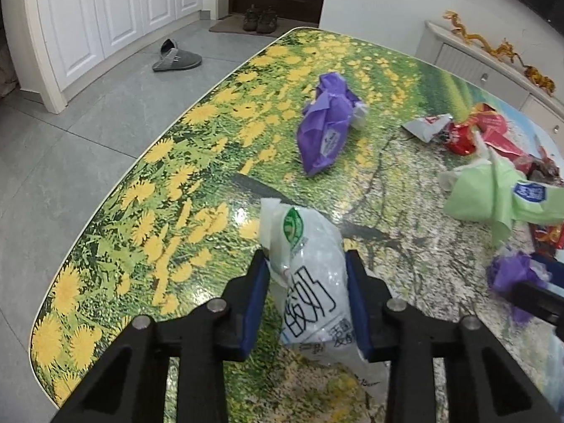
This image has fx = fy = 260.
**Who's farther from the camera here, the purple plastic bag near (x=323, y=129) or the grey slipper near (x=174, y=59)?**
the grey slipper

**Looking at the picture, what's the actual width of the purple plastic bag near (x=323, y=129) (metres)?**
approx. 0.034 m

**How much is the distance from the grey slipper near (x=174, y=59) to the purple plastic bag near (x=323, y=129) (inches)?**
approx. 52.4 in

